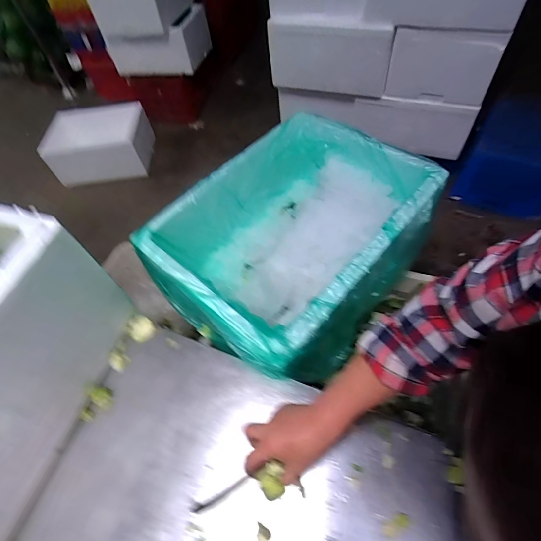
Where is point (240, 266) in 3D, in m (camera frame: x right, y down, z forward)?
(-0.079, -0.011, 0.892)

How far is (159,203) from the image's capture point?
1.99 meters

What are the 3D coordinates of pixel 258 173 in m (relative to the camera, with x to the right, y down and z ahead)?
(-0.032, -0.258, 0.897)

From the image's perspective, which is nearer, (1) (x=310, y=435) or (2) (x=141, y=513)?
(1) (x=310, y=435)

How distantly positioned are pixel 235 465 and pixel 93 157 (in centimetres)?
211.8

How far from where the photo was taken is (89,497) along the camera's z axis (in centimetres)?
50.0

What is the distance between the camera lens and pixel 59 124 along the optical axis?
2.03 metres

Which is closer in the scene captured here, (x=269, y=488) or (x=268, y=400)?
(x=269, y=488)

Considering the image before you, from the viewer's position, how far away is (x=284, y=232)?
32.94 inches

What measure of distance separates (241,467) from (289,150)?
2.438ft

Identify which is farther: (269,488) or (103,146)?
(103,146)

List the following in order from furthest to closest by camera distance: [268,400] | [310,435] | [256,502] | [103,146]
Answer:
[103,146] → [268,400] → [256,502] → [310,435]

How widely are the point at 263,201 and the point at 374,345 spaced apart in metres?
0.64

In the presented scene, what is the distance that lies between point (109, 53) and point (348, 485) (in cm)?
250.2

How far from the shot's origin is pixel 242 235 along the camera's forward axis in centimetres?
92.3

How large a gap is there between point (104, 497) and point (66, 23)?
2486 mm

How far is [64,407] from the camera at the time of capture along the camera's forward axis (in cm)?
54.4

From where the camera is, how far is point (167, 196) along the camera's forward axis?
6.585ft

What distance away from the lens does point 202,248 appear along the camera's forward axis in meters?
0.87

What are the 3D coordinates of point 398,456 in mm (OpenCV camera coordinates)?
(182, 265, 483)

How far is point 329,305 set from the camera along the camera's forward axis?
1.884 feet

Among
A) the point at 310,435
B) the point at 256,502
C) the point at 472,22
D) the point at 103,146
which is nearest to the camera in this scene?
the point at 310,435

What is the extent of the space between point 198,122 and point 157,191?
0.57m
